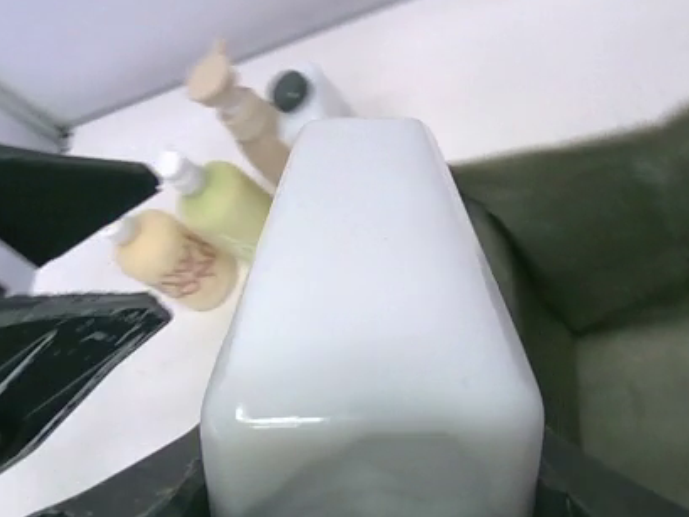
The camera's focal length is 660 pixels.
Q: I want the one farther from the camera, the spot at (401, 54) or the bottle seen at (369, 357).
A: spot at (401, 54)
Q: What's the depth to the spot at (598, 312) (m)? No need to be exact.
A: 0.49
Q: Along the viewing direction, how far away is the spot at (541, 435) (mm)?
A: 84
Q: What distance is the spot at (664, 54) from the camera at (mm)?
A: 603
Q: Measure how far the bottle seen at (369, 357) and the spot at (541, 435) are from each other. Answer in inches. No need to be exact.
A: 1
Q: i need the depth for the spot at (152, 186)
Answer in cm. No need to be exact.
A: 30
